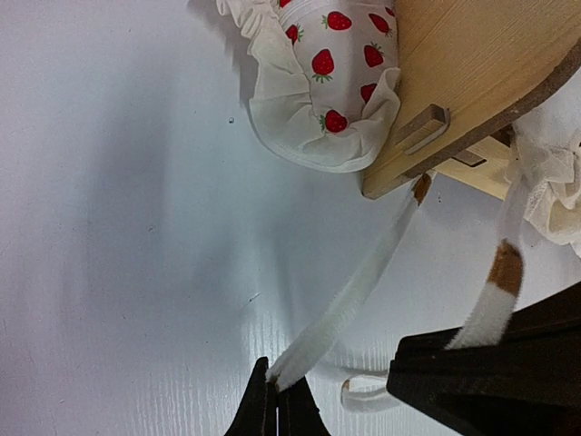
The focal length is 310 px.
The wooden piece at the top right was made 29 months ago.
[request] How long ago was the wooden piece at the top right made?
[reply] 29 months ago
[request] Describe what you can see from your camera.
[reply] A pale, slightly shiny surface fills most of the view, with a ruffled white item printed with red strawberries at the top beside a light wooden piece. More white ruffled fabric shows at the right edge. Black gripper parts with white and brown strips on them reach in from the bottom and lower right.
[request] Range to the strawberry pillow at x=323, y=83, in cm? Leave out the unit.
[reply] 18.4
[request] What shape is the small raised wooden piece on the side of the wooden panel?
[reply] Rectangular
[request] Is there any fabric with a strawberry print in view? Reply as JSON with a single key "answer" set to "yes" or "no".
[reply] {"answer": "yes"}
